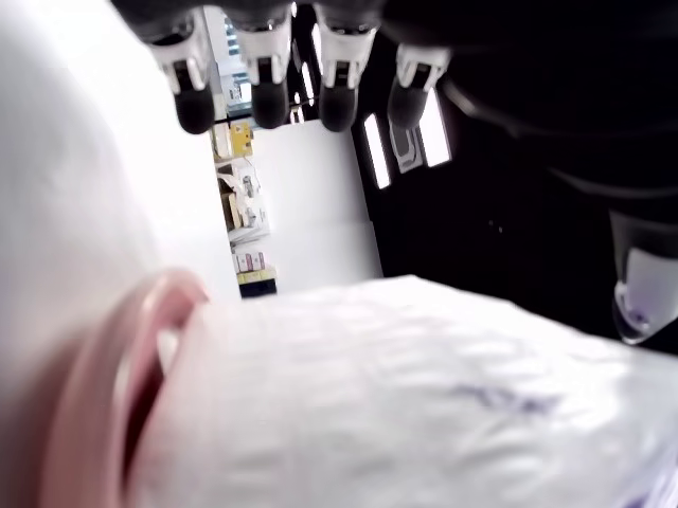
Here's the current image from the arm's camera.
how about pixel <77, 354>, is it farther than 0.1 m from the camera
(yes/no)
No.
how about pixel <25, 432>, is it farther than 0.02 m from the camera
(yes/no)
Yes.
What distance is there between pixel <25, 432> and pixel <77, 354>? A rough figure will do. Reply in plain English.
The distance separating pixel <25, 432> and pixel <77, 354> is roughly 0.02 m.
